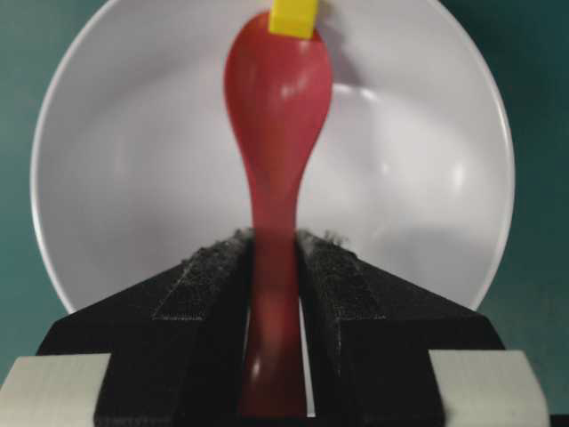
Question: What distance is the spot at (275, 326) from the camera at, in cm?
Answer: Around 15.8 centimeters.

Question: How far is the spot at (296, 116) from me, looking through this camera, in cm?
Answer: Around 18.2 centimeters.

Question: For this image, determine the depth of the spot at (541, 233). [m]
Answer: Around 0.246 meters.

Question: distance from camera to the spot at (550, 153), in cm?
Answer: Around 24.0 centimeters.

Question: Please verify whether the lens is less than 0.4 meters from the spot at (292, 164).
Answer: Yes.

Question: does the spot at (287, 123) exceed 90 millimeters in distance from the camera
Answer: Yes.

